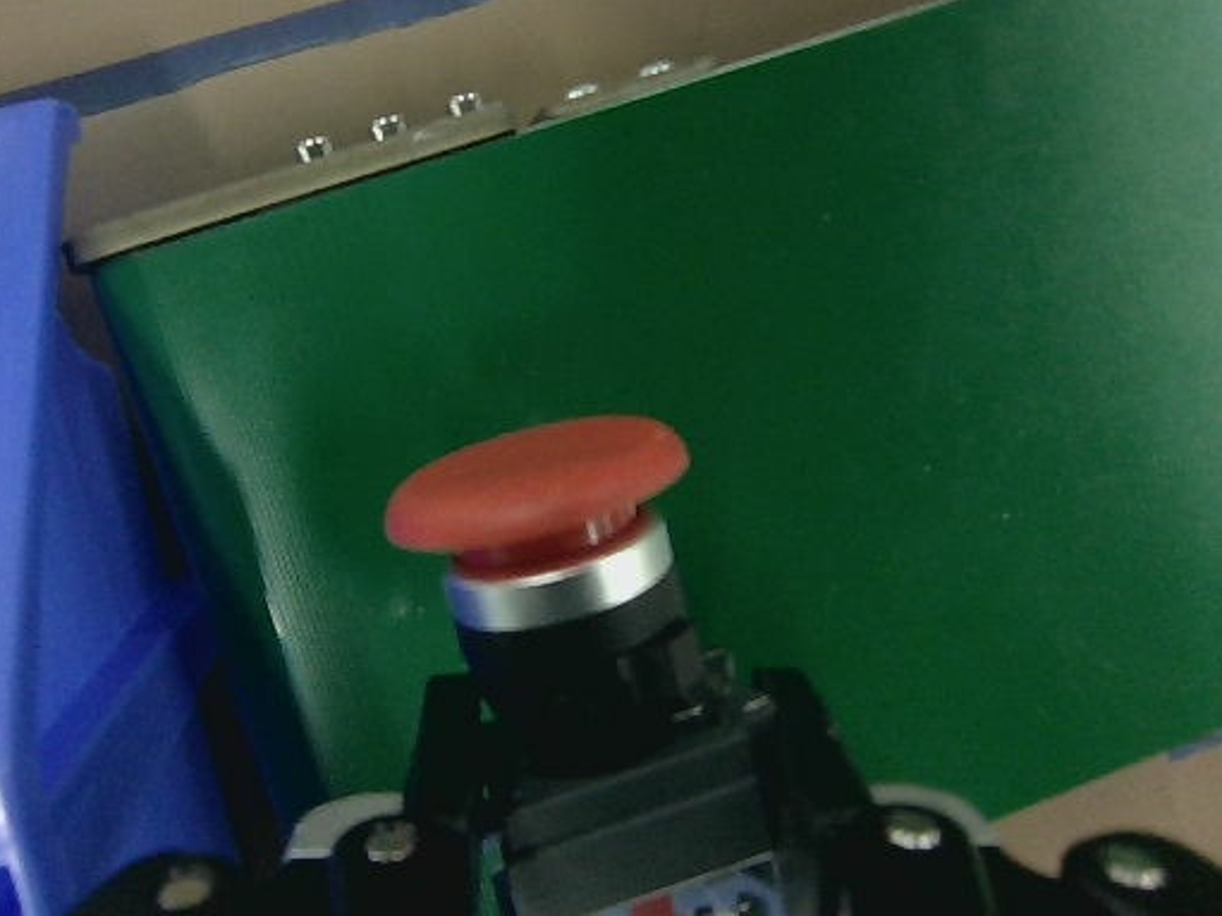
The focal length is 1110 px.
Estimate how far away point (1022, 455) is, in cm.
20.8
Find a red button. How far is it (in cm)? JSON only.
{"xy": [565, 479], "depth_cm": 14.0}
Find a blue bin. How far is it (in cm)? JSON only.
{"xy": [87, 802], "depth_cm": 15.9}
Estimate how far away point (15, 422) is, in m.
0.160
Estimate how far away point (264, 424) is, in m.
0.191
